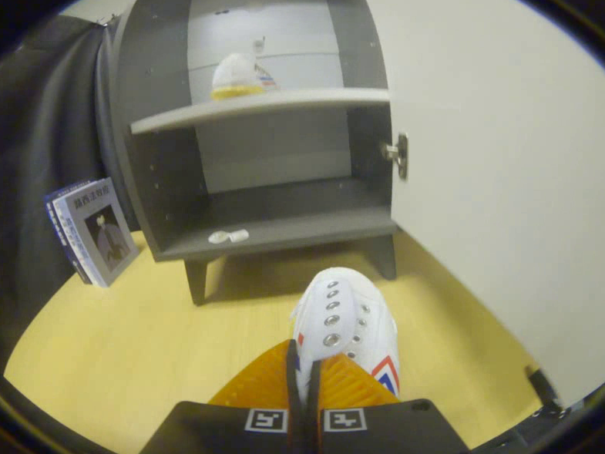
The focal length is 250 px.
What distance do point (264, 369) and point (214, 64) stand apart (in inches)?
22.87

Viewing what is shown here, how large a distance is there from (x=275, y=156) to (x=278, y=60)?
0.252 metres

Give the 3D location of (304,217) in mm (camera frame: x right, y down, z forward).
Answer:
(3, -16, 370)

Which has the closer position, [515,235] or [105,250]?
[515,235]

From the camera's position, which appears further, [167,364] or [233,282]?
[233,282]

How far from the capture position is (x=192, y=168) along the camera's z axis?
45.4 centimetres

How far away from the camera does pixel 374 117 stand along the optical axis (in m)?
0.366

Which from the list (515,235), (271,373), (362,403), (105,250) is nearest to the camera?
(362,403)

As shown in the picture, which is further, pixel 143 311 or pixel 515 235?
pixel 143 311

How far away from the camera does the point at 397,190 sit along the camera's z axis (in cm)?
30.4

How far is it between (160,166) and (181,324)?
0.923 feet

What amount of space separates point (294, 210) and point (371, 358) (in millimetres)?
304

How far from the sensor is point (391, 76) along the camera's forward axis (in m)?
0.233

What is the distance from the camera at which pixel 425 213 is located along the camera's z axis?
24.8 cm

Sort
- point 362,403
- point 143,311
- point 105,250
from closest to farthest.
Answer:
point 362,403 < point 143,311 < point 105,250

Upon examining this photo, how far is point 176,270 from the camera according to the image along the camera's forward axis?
0.480m

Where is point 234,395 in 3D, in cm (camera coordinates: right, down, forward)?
(-2.9, 7.9, 7.9)

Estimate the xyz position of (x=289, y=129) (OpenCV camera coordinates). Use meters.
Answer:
(-0.029, -0.242, 0.511)

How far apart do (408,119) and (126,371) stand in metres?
0.521

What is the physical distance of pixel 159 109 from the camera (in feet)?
1.003

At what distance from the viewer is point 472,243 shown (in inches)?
7.04

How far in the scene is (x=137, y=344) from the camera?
0.946 ft

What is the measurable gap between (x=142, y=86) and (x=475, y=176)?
0.410 m
